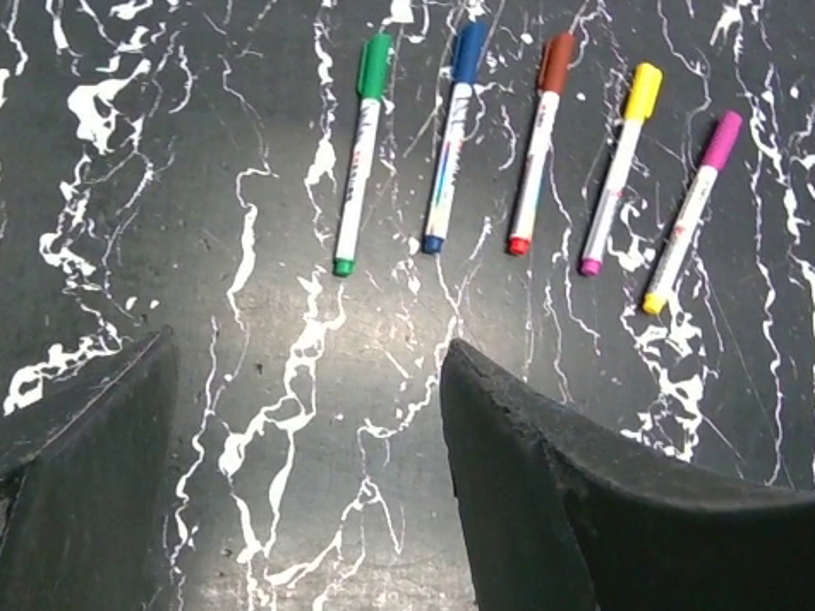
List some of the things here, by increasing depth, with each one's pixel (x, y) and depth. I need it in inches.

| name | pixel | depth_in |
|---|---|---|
| green marker | [376, 54] | 15.0 |
| blue marker | [470, 40] | 15.5 |
| brown marker | [558, 54] | 15.8 |
| yellow marker | [640, 105] | 15.9 |
| magenta marker | [726, 133] | 16.1 |
| pink plastic object | [728, 129] | 16.2 |

